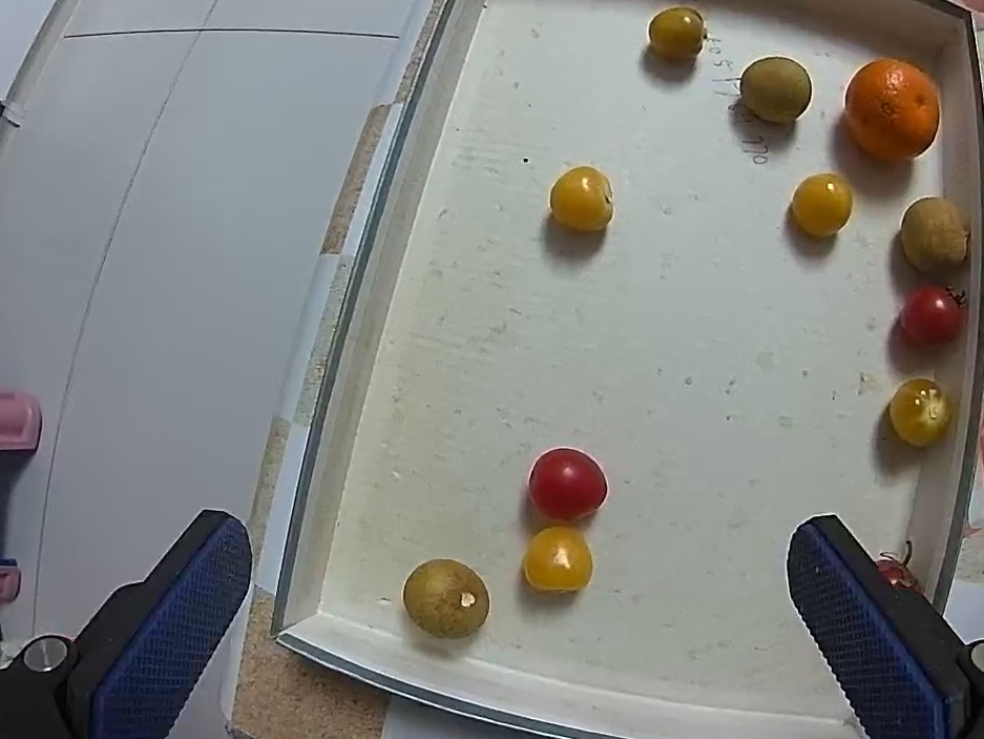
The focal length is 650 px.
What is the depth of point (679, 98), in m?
0.236
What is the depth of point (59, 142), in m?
1.007
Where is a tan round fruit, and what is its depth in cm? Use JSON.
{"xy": [447, 601], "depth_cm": 19.3}
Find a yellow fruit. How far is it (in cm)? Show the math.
Position in the image: (582, 198)
Edge pixels: (581, 166), (581, 231)
Size in pixels = 231 - 166 = 65 px
Physical size ≈ 2.2 cm
Distance = focal length * physical size / size in pixels = 650 * 2.2 / 65 = 22.0 cm
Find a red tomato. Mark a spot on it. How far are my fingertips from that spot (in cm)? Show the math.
Where the fingertips would meet: pixel (514, 498), depth ≈ 13.1 cm
Red tomato: pixel (564, 483), depth ≈ 19.5 cm
Ahead = object depth - fingertip depth = 19.5 - 13.1 = 6.4 cm
Right of the fingertips ≈ 1.5 cm
Down from the fingertips ≈ 1.2 cm
Total distance = sqrt(ahead^2 + right^2 + down^2) = sqrt(6.4^2 + 1.5^2 + 1.2^2) = 6.7 cm
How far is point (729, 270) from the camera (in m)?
0.222
